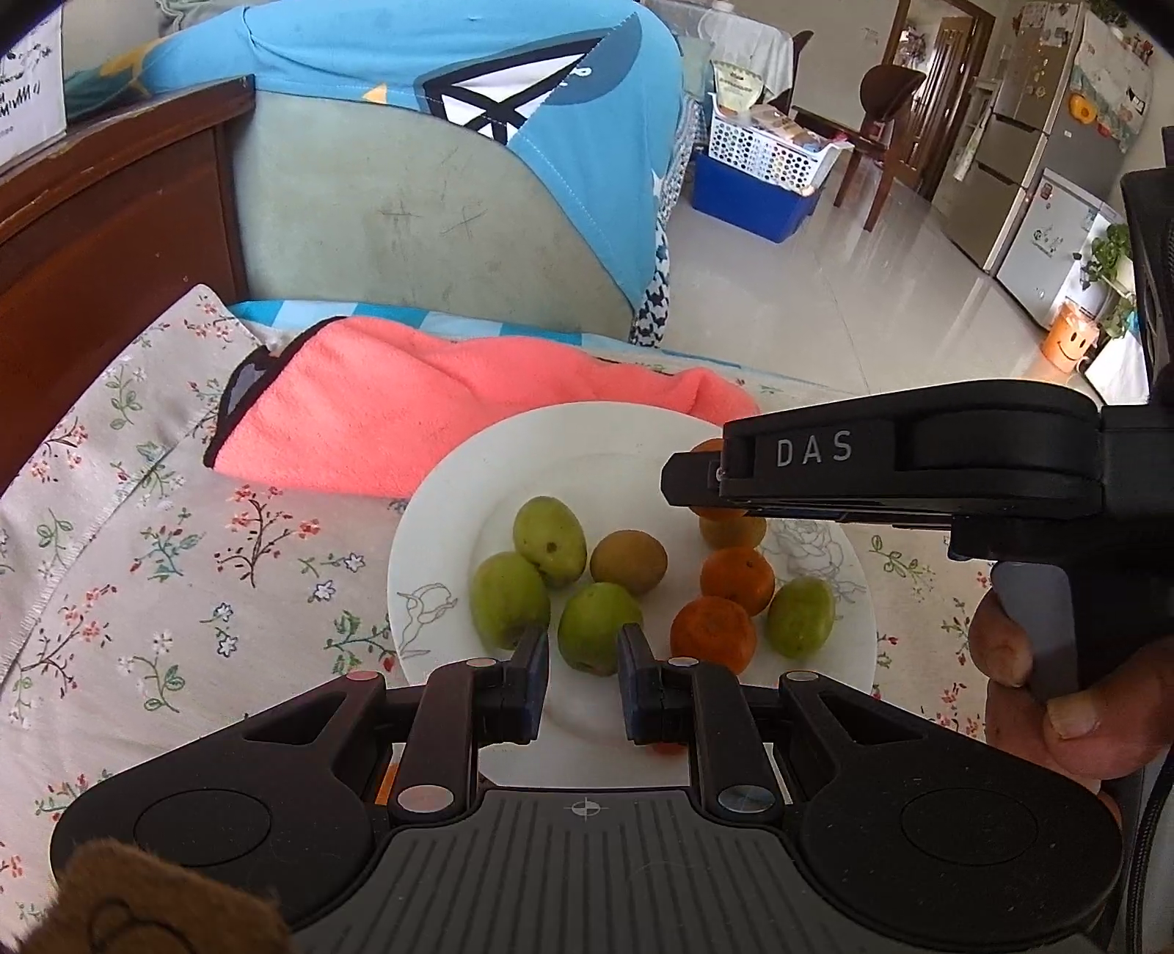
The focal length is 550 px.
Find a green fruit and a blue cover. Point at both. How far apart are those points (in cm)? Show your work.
Green fruit: pixel (596, 610), depth ≈ 18.1 cm
Blue cover: pixel (478, 64), depth ≈ 23.4 cm
Difference in the image plane ≈ 29.6 cm
Depth difference = 23.4 - 18.1 = 5.3 cm
Distance = sqrt(difference in the image plane^2 + depth difference^2) = sqrt(29.6^2 + 5.3^2) = 30.1 cm
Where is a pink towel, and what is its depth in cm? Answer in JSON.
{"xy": [365, 402], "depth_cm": 24.3}
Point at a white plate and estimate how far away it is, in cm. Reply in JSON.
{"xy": [596, 455], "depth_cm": 26.0}
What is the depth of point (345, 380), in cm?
24.6
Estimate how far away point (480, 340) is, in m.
0.289
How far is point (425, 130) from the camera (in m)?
0.268
